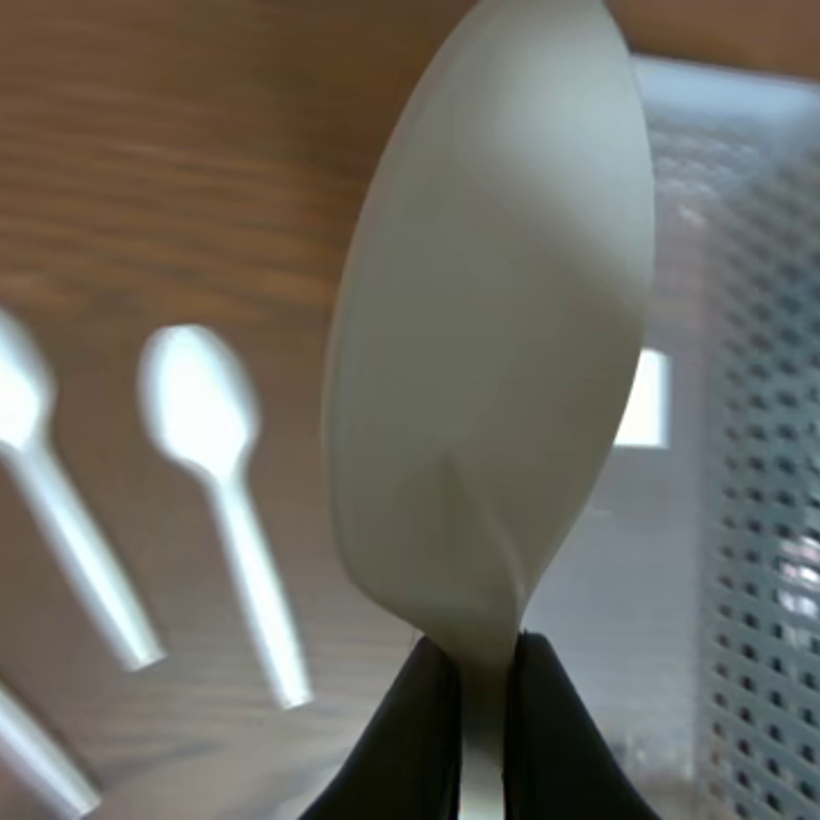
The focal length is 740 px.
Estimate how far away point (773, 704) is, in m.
0.299
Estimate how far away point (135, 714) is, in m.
0.305
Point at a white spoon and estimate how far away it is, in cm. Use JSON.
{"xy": [197, 395], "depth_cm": 30.9}
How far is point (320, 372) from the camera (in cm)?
33.1
